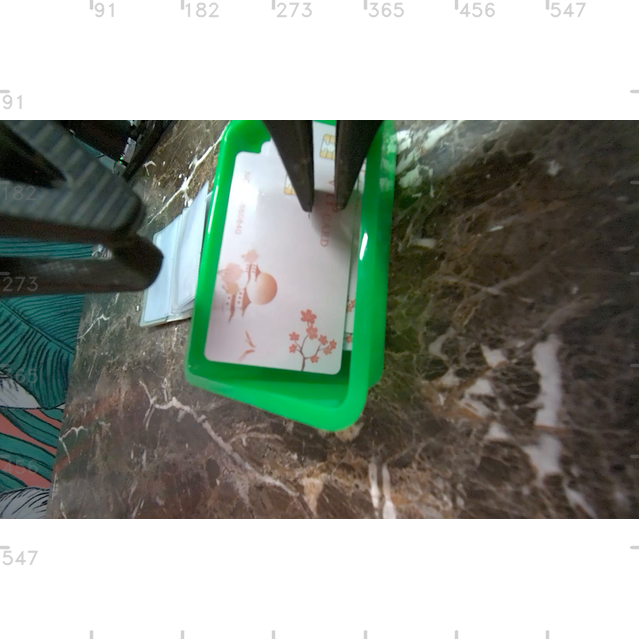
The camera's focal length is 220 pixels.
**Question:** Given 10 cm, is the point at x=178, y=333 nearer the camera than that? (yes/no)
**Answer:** no

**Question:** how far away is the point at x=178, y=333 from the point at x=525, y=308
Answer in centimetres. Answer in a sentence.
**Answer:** It's about 24.4 cm.

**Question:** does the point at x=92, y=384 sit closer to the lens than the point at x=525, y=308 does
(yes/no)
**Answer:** no

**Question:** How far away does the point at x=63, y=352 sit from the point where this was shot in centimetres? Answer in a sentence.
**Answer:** I'd say 48.6 cm.

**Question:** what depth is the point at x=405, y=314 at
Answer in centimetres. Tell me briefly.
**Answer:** Roughly 9.6 cm.

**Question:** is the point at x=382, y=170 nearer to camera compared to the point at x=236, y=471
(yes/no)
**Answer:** yes

